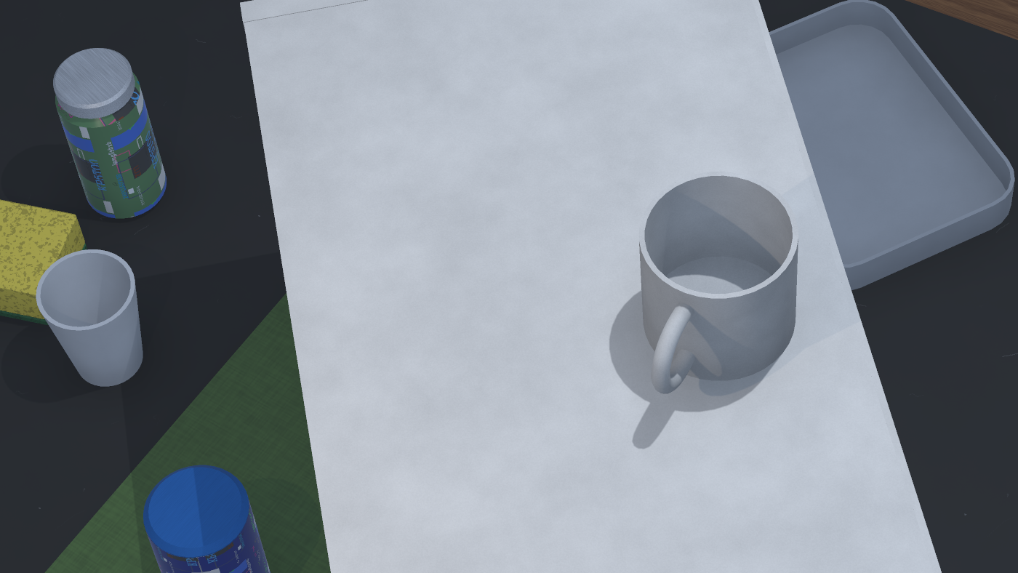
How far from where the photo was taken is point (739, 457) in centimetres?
137.0

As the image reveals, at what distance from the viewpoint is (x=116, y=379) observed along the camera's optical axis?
1.797m

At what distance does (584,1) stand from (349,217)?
209 millimetres

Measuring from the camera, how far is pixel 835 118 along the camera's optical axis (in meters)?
1.893

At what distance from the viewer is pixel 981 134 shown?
1846 millimetres

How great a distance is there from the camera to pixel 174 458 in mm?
1762

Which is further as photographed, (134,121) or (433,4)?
(134,121)

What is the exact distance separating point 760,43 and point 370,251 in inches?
10.59

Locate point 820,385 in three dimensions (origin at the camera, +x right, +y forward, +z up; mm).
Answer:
(168, 1393, -54)

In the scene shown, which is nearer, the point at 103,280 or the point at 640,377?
the point at 640,377

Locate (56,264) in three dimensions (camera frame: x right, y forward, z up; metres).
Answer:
(-0.309, 1.763, 0.015)

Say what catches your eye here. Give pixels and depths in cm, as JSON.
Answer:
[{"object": "tray", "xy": [888, 141], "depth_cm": 187.7}, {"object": "mug", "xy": [717, 257], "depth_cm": 144.3}]

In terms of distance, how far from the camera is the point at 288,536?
5.642ft

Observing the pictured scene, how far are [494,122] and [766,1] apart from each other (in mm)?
510

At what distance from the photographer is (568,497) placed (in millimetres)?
1363

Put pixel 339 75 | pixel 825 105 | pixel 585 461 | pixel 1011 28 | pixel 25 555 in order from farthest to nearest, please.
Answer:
1. pixel 1011 28
2. pixel 825 105
3. pixel 25 555
4. pixel 339 75
5. pixel 585 461

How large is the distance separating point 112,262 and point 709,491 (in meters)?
0.569

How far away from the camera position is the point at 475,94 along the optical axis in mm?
1530
